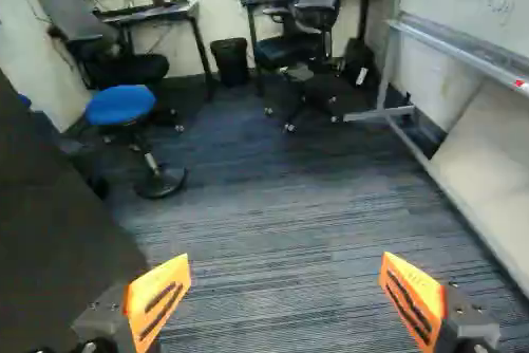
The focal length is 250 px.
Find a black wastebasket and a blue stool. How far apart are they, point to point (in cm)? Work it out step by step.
Black wastebasket: pixel (229, 61), depth ≈ 257.8 cm
Blue stool: pixel (123, 104), depth ≈ 117.6 cm
Difference in the image plane ≈ 101.2 cm
Depth difference = 257.8 - 117.6 = 140.2 cm
Total distance = √(difference in the image plane² + depth difference²) = √(101.2² + 140.2²) = 172.9 cm
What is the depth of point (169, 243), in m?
1.270
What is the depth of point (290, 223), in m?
1.300
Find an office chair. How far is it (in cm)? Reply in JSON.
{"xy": [88, 20], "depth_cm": 169.6}
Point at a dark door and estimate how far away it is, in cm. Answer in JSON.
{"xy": [17, 212], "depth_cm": 46.9}
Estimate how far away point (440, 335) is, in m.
0.114
